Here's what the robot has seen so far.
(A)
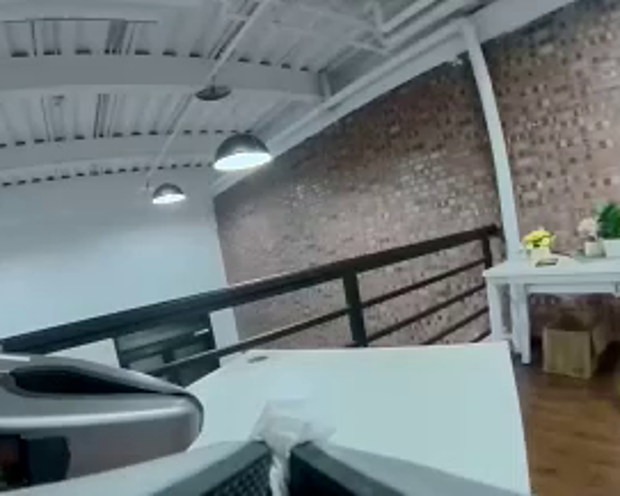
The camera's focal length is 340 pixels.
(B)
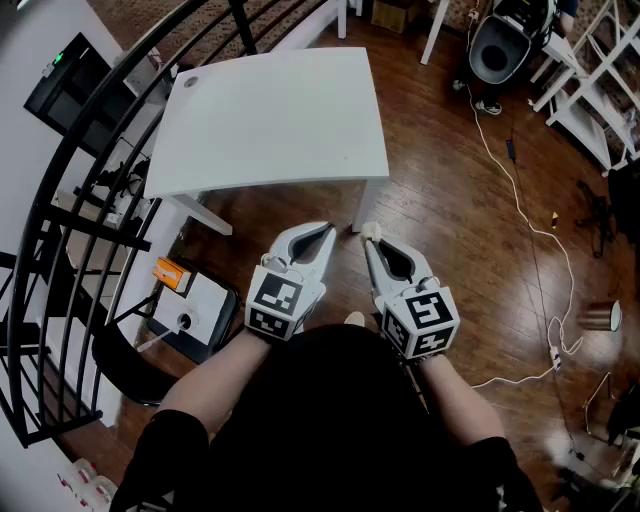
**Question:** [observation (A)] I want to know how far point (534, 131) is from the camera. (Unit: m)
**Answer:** 2.22

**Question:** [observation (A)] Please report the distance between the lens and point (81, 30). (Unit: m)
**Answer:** 2.00

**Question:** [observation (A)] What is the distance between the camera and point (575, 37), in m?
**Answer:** 1.84

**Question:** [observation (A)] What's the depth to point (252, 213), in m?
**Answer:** 5.30

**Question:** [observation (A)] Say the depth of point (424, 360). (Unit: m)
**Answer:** 0.80

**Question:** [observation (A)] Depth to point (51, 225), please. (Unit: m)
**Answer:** 4.43

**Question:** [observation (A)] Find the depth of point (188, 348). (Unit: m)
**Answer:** 5.76

